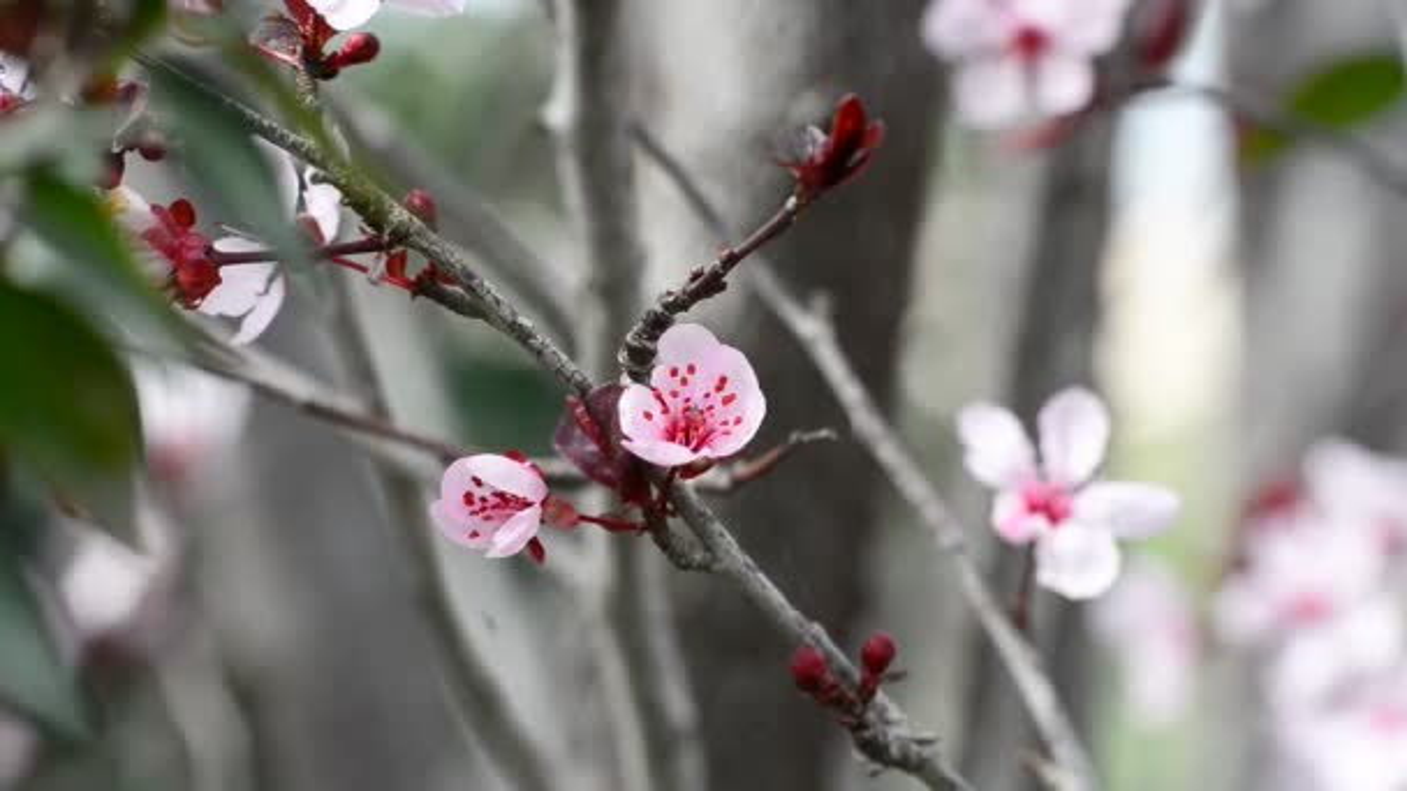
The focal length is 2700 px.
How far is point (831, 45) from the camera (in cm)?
36.1
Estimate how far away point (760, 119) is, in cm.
36.5
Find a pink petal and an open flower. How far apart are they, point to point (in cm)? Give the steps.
Pink petal: at (1128, 507), depth: about 29.0 cm
Open flower: at (1061, 491), depth: about 29.9 cm
Gap across the image: about 0.6 cm
Depth gap = 29.9 - 29.0 = 0.9 cm
Total distance = sqrt(gap across the image^2 + depth gap^2) = sqrt(0.6^2 + 0.9^2) = 1.1 cm
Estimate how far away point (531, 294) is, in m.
0.377
